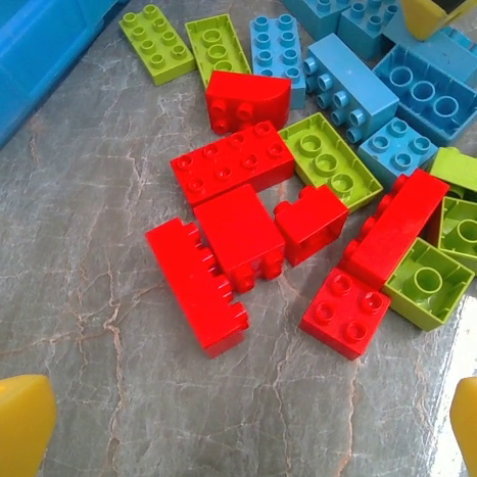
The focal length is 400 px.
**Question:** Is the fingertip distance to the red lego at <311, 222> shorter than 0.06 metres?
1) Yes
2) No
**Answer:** 2

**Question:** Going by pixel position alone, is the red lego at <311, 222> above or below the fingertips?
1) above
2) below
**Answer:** 1

